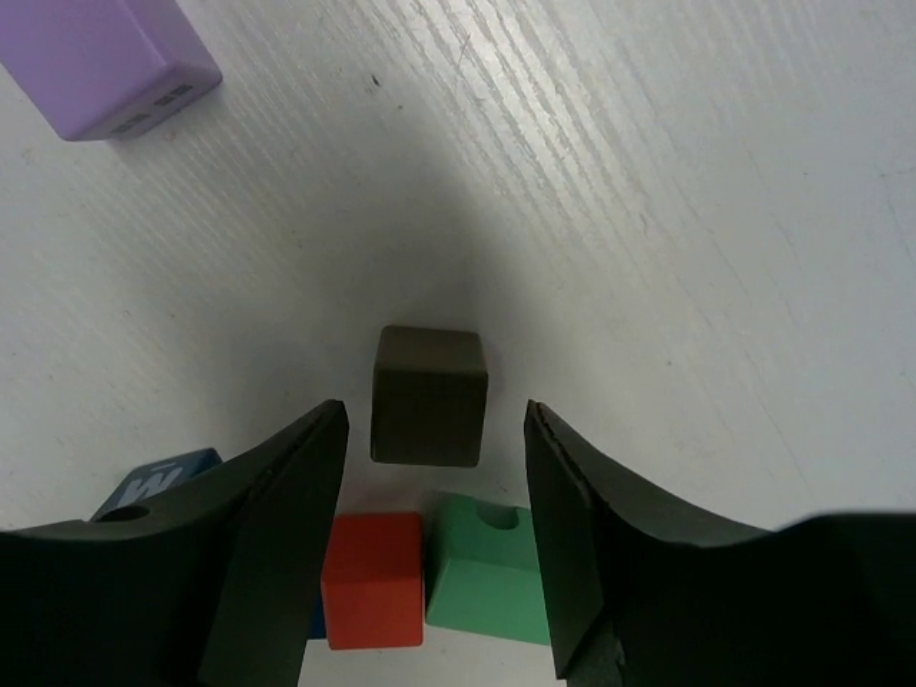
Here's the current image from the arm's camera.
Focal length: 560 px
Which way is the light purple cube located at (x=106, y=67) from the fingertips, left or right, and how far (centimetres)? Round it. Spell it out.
six centimetres to the left

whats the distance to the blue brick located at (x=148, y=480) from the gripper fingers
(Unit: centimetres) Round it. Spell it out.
nine centimetres

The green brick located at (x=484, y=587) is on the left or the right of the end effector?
right

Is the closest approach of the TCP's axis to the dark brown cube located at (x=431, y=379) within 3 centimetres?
yes

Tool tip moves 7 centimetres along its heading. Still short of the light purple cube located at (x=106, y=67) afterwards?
no

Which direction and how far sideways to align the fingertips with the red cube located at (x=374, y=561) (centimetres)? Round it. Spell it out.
two centimetres to the left

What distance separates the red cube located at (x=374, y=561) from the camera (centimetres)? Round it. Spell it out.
seventeen centimetres

